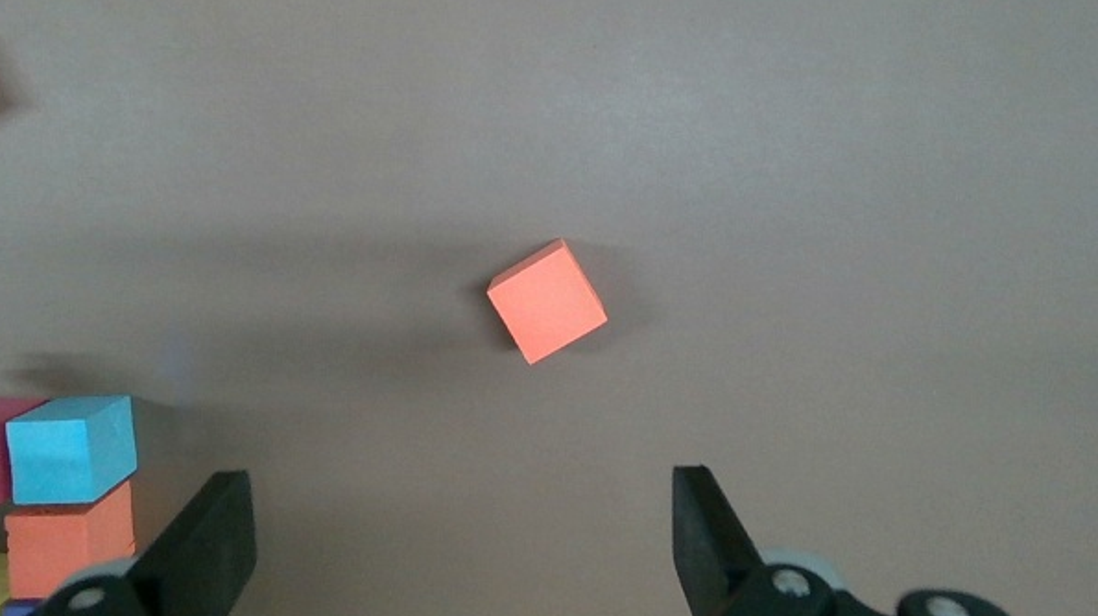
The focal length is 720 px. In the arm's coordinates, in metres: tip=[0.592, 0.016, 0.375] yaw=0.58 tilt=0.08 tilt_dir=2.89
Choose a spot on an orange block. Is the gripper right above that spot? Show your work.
Orange block: pixel (547, 303)
Spot straight below the gripper: (519, 281)
Error right in the picture ≈ 0.019 m
Error up in the picture ≈ -0.015 m
Picture right, in the arm's axes = (cos(yaw), sin(yaw)) = (cos(0.58), sin(0.58)) = (0.836, 0.548)
Picture up, in the arm's axes = (-sin(yaw), cos(yaw)) = (-0.548, 0.836)
Move = error right · picture right + error up · picture up = 0.019 · (0.836, 0.548) + (-0.015) · (-0.548, 0.836) = (0.024, -0.002) m
Goal = tip + move = (0.592, 0.016) + (0.024, -0.002) = (0.616, 0.014) m
Distance to move = √(0.024² + (-0.002)²) = 0.024 m
Lined up (within 0.02 m)? 0.024 ≥ 0.02, so no
